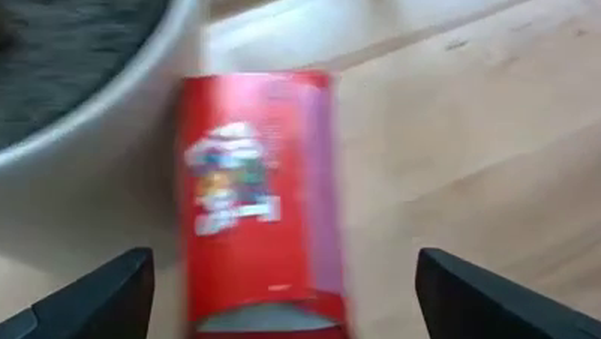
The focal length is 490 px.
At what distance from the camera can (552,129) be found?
273 millimetres

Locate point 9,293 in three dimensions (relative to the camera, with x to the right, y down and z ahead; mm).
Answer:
(-144, 61, 223)

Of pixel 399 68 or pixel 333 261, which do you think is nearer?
pixel 333 261

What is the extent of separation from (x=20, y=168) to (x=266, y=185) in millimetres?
55

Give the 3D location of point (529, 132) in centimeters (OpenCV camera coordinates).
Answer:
(12.0, -1.9, 27.1)

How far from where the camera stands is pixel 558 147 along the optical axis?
267 millimetres

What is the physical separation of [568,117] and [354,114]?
0.373 ft

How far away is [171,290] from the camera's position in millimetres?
225

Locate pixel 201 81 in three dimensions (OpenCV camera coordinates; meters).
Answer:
(-0.026, -0.022, 0.123)

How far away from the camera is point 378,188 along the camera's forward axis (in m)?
0.252

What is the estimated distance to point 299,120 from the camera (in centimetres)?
11.6

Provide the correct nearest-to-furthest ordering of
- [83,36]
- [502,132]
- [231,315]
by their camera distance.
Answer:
[231,315] < [83,36] < [502,132]

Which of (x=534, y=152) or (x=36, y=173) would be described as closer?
(x=36, y=173)

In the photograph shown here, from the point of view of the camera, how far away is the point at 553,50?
0.301m

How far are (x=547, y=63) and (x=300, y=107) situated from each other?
23.0 cm

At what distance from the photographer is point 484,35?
1.002 ft

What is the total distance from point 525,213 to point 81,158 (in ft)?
0.695

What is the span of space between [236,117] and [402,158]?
162mm

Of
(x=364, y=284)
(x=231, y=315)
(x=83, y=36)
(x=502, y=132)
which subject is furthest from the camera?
(x=502, y=132)

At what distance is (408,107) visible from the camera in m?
0.278

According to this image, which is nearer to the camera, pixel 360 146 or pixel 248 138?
pixel 248 138

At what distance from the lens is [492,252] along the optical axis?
237mm

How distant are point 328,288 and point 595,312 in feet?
0.595
